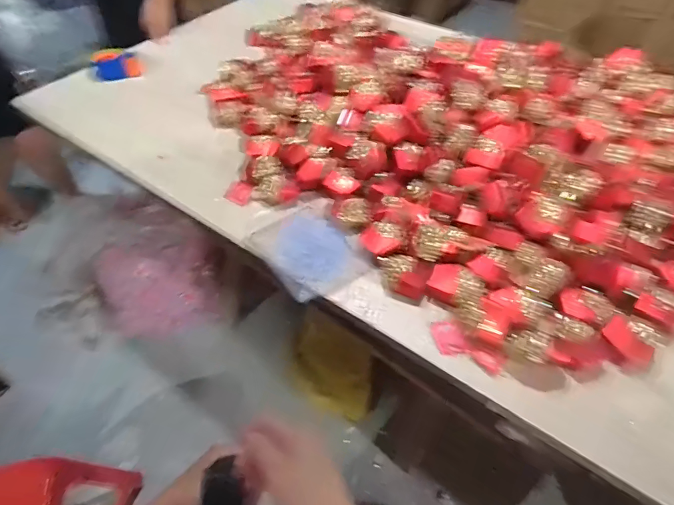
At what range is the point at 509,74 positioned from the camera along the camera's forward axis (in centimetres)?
105.8

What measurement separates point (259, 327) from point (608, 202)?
114.1cm

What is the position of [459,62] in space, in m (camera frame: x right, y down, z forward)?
(0.308, -0.483, 1.073)

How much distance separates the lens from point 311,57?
1.159 m

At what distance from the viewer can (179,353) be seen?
1.503 metres

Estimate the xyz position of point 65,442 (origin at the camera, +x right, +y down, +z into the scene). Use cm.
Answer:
(-101.5, 70.9, 147.6)

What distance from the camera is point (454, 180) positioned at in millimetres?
923

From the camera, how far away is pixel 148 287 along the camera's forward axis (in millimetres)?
1433

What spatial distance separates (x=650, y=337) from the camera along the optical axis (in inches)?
29.34

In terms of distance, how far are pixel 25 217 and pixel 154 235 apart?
34.49 inches

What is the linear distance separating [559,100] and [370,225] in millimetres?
621

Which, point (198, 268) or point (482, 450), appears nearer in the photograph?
point (482, 450)

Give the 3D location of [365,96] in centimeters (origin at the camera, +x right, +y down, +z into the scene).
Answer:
(6.7, -38.0, 101.3)

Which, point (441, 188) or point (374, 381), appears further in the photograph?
point (374, 381)

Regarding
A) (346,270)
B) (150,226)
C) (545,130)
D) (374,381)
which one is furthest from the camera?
(150,226)

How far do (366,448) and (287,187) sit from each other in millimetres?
920

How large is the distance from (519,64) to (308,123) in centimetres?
55.9

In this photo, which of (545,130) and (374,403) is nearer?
(545,130)

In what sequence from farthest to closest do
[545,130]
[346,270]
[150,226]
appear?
[150,226]
[545,130]
[346,270]

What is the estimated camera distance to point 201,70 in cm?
183.0

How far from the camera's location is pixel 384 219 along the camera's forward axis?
84.0cm

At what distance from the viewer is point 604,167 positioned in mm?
957

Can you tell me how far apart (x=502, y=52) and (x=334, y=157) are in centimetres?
54.5
